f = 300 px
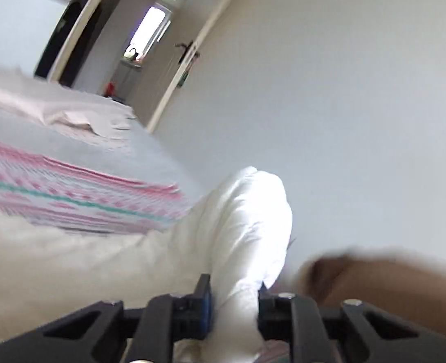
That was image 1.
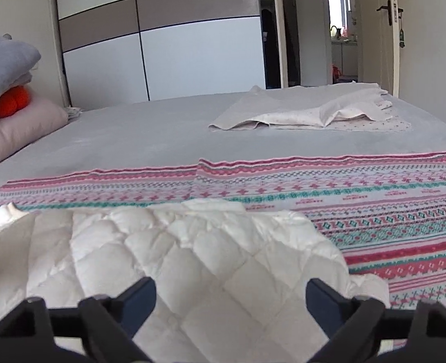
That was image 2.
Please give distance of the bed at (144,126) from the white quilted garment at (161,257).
79.8 cm.
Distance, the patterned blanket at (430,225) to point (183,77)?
199.0 cm.
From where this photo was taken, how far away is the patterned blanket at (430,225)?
32.2 cm.
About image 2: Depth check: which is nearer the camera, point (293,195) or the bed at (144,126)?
Point (293,195).
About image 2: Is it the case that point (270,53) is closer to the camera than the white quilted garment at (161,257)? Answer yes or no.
No.
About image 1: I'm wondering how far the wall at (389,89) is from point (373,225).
52.8 cm.
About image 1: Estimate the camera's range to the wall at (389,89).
102.1 cm.
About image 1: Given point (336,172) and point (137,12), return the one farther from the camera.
Point (137,12).
